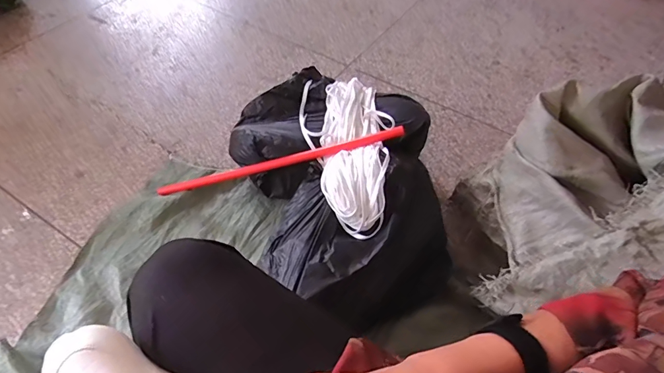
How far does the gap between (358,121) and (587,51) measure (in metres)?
1.137

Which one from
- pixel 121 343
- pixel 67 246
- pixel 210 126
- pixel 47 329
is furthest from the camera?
pixel 210 126

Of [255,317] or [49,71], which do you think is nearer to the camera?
[255,317]

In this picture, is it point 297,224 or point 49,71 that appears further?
point 49,71

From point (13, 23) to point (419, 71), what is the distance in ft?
4.758

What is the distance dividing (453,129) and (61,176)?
1097 millimetres

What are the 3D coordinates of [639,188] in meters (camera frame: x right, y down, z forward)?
(0.566, 0.004, 0.761)

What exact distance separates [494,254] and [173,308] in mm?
724

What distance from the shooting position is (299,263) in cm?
73.1

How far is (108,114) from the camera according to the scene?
120.9cm

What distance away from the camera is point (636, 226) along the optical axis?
0.684 meters

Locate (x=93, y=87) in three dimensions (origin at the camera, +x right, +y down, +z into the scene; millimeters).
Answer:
(-736, -307, 1277)

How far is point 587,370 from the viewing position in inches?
7.76

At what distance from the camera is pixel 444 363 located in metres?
0.281

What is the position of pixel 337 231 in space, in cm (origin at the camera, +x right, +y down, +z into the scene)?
(1.1, 8.6, 78.6)

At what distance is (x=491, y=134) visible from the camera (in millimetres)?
1276

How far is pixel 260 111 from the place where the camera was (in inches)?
42.19

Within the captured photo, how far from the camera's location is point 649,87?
31.96 inches

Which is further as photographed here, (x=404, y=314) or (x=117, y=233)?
(x=117, y=233)

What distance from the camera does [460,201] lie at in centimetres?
101.1

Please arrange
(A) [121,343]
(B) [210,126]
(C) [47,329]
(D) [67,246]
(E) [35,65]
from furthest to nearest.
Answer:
(E) [35,65], (B) [210,126], (D) [67,246], (C) [47,329], (A) [121,343]

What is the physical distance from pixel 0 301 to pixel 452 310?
0.939 meters

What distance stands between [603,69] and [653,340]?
1.661 metres
